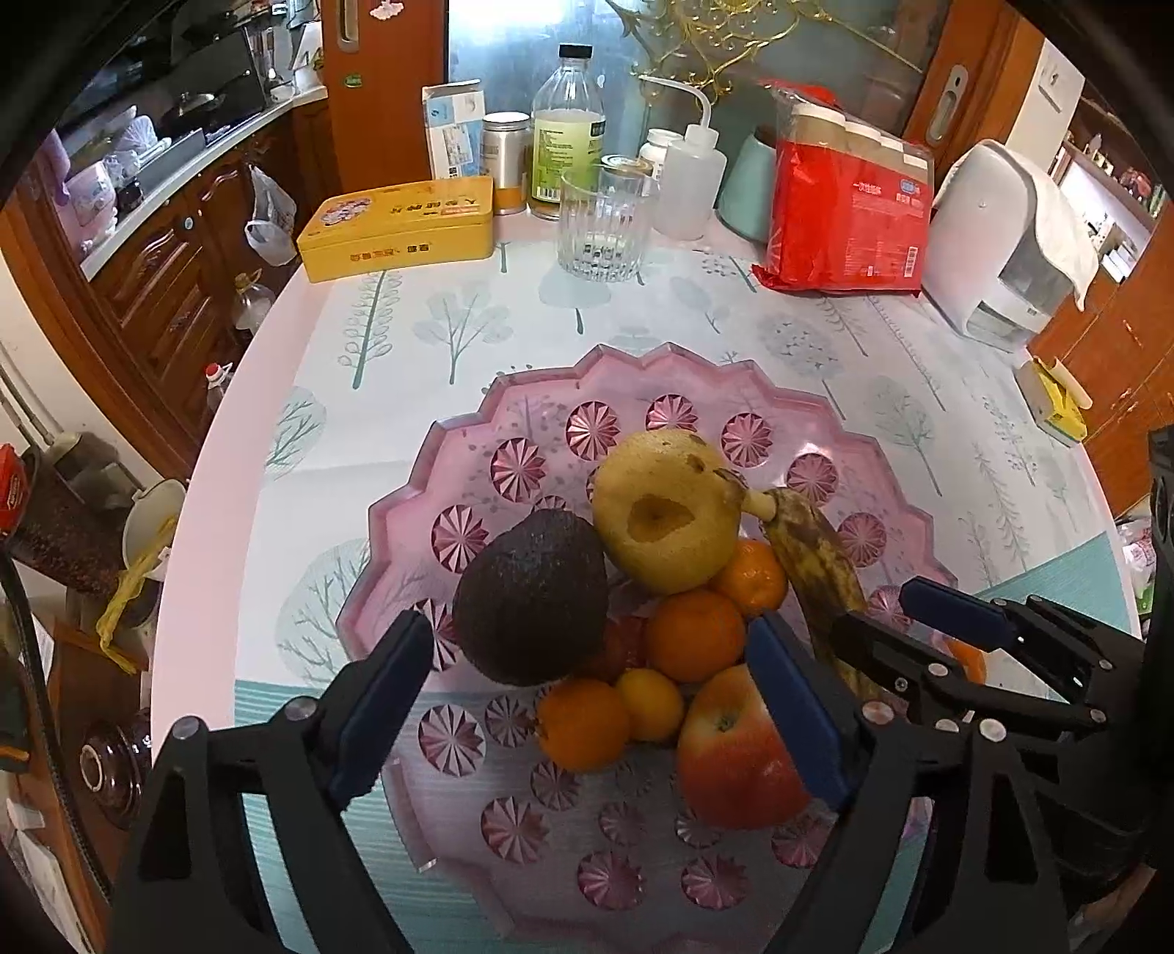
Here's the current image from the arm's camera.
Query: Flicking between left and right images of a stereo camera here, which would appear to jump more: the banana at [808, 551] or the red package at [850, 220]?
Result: the banana
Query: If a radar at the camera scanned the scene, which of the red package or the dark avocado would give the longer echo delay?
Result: the red package
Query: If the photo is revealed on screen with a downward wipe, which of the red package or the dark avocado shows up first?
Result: the red package
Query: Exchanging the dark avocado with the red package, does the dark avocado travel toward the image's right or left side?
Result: right
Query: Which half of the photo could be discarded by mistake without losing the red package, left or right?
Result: left
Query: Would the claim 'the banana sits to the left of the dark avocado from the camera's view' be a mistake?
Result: yes
